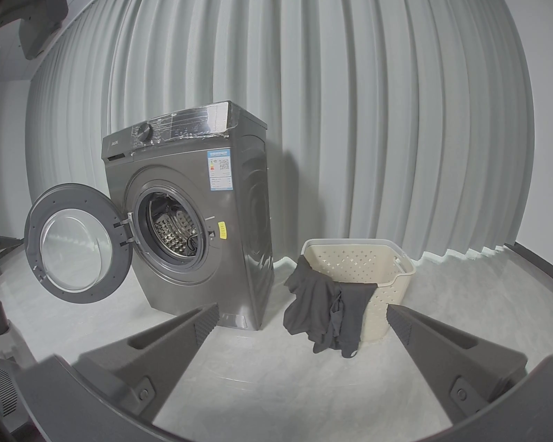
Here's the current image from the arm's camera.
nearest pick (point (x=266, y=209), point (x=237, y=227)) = Point (x=237, y=227)
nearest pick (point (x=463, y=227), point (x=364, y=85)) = Point (x=364, y=85)
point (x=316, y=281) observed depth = 49.8 centimetres
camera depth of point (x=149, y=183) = 55.6 centimetres
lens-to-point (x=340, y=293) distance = 49.5 centimetres
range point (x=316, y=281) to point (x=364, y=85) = 101.5 centimetres
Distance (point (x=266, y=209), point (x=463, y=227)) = 142.3 centimetres
